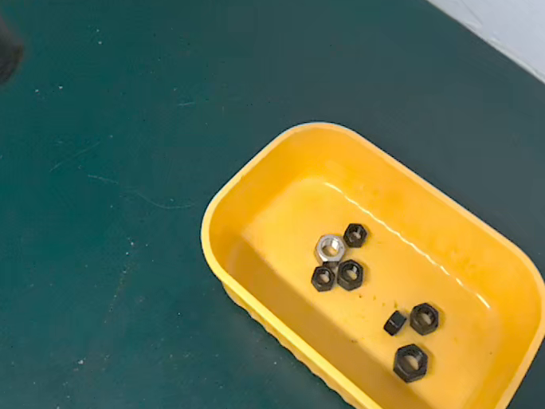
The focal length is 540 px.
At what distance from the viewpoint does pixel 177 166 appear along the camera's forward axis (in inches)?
20.41

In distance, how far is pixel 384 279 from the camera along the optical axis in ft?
1.517

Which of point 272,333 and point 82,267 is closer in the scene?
point 272,333

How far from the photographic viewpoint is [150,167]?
0.515m

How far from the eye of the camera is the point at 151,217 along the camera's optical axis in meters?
0.487

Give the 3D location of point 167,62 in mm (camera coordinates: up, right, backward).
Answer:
(143, -111, -591)

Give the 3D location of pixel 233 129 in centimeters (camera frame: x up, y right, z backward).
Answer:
(7.0, -3.7, -54.7)

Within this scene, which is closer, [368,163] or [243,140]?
[368,163]

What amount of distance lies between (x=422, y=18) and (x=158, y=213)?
0.397 m

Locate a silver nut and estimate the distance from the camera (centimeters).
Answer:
(329, 246), 47.4 centimeters

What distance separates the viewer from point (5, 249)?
0.462 meters

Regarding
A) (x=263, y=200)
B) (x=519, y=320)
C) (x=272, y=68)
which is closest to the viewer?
(x=519, y=320)

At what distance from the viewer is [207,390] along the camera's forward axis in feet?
1.339

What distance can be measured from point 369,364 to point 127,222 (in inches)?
9.37

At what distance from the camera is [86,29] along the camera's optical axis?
2.011 feet

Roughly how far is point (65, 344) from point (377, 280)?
258 millimetres

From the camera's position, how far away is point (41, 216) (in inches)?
18.96

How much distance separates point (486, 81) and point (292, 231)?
29.8 cm
